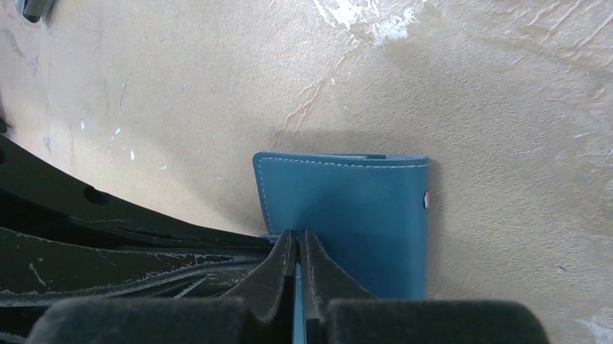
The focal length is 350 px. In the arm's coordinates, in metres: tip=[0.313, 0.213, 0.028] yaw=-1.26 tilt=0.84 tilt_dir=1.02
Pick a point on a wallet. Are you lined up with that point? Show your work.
Wallet: at (351, 197)
Going straight down, the gripper lands at: (323, 222)
Offset right in the image: about 0.021 m
Offset up in the image: about 0.020 m
Image right, in the arm's axes = (cos(yaw), sin(yaw)) = (cos(-1.26), sin(-1.26)) = (0.306, -0.952)
Image up, in the arm's axes = (-sin(yaw), cos(yaw)) = (0.952, 0.306)
Move = offset right * image right + offset up * image up = 0.021 * (0.306, -0.952) + 0.020 * (0.952, 0.306) = (0.025, -0.014) m
New position = tip + move = (0.313, 0.213) + (0.025, -0.014) = (0.338, 0.199) m
Distance to move = sqrt(0.025^2 + (-0.014)^2) = 0.029 m
Lined up (within 0.02 m)? 0.029 >= 0.02, so no
